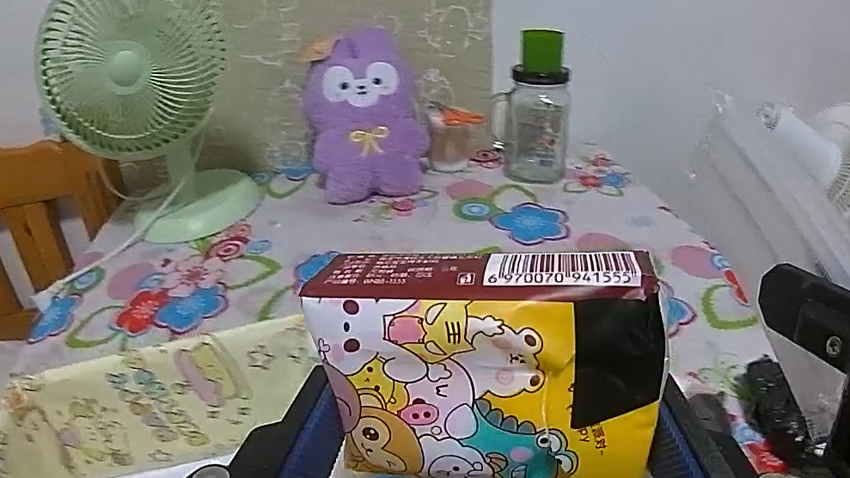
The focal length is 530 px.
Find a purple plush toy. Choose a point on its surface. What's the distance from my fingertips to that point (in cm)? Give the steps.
Where the fingertips would meet: at (486, 375), depth ~ 13.1 cm
Purple plush toy: at (356, 96), depth ~ 59.5 cm
Ahead = object depth - fingertip depth = 59.5 - 13.1 = 46.4 cm
Right of the fingertips ~ -15.5 cm
Down from the fingertips ~ -20.0 cm
Distance = sqrt(ahead**2 + right**2 + down**2) = sqrt(46.4**2 + (-15.5)**2 + (-20.0)**2) = 52.9 cm
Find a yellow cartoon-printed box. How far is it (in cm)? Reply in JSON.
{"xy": [485, 368], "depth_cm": 10.1}
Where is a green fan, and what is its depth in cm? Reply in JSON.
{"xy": [131, 46], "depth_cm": 38.2}
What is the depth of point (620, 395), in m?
0.100
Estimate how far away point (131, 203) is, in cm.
61.4
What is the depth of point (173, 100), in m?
0.436
